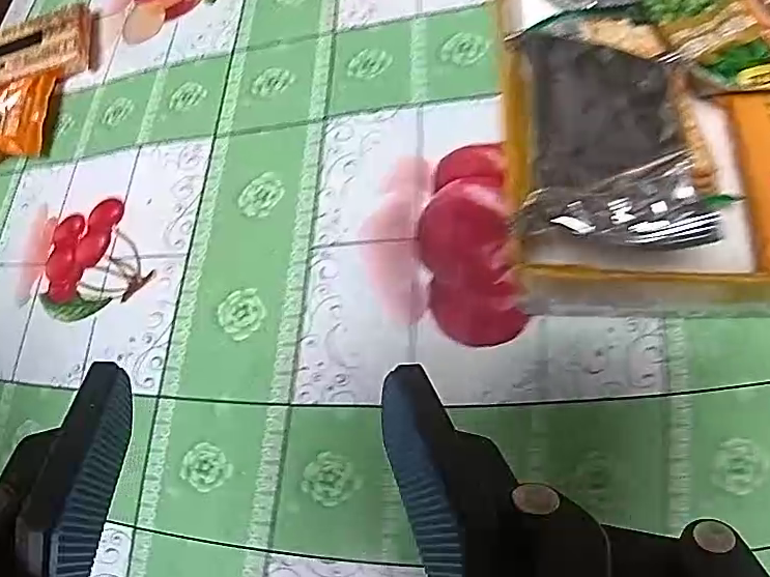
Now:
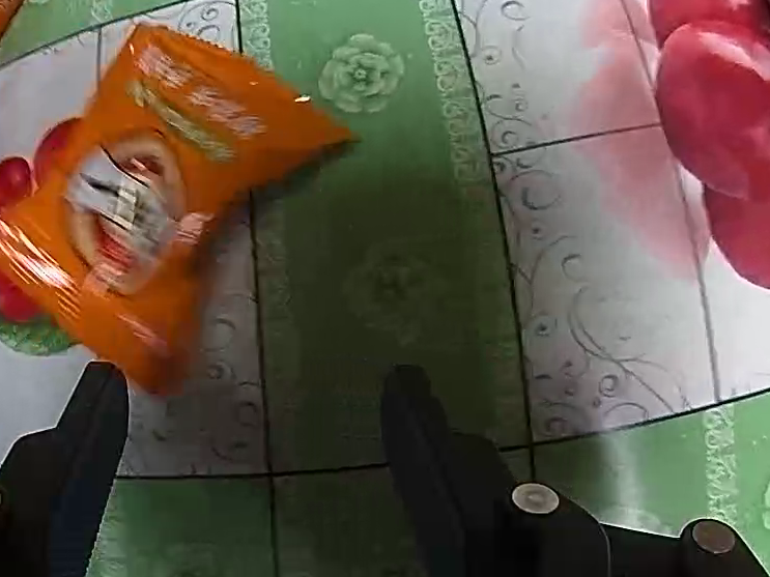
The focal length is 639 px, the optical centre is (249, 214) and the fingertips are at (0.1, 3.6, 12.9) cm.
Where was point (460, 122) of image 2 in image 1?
[302, 227]
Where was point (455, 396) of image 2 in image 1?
[257, 370]
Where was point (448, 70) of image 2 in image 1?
[305, 198]
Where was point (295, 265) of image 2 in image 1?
[199, 292]
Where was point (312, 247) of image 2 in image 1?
[210, 283]
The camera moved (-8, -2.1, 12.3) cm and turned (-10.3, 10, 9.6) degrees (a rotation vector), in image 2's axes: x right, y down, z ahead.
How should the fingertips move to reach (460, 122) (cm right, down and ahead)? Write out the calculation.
In image 1: (302, 227)
Lens distortion: small
Without the rotation = (302, 227) rotated by (10.3, -10, -9.6) degrees = (182, 112)
Parallax in x = 182 − 460 = -278 px
Pixels from centre = 182 − 249 = -67 px
Depth = (focal length × move right − pixels from centre × move ahead) / parallax = (639 × (-8) − (-67) × 12.3) / (-278) = (-5112 − (-824.1)) / (-278) = -4287.9 / (-278) = 15.4 cm
Right of the camera ≈ 5.3 cm
Down from the camera ≈ -2.3 cm
From the fingertips = (right, down, depth) − fingertips = (5.3, -2.3, 15.4) − (0.1, 3.6, 12.9) = (5.2, -5.9, 2.5) cm
Is that point where the fingertips would close? no
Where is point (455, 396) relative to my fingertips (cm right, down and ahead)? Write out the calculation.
In image 1: (257, 370)
Lens distortion: large, but it has little effect on this depth
Without the rotation = (257, 370) rotated by (10.3, -10, -9.6) degrees = (162, 259)
Parallax in x = 162 − 455 = -293 px
Pixels from centre = 162 − 249 = -87 px
Depth = (focal length × move right − pixels from centre × move ahead) / parallax = (639 × (-8) − (-87) × 12.3) / (-293) = (-5112 − (-1070.1)) / (-293) = -4041.9 / (-293) = 13.8 cm
Right of the camera ≈ 4.7 cm
Down from the camera ≈ 4.2 cm
From the fingertips = (right, down, depth) − fingertips = (4.7, 4.2, 13.8) − (0.1, 3.6, 12.9) = (4.6, 0.6, 0.9) cm
Is that point where the fingertips would close? maybe
